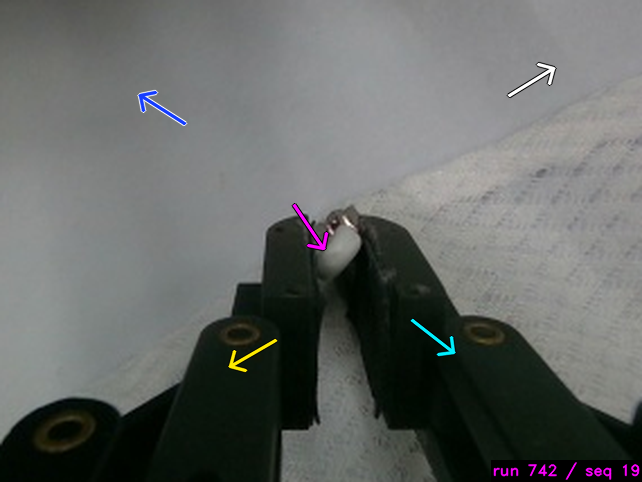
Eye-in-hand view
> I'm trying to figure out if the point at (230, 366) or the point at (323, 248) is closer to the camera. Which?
The point at (230, 366) is closer to the camera.
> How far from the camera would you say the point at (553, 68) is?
The point at (553, 68) sits about 127 mm away.
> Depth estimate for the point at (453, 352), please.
66 mm, roughly.
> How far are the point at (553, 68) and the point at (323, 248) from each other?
Roughly 82 mm in a straight line.
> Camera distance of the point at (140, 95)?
Somewhere near 146 mm.
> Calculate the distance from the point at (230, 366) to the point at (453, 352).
My estimate is 29 mm.
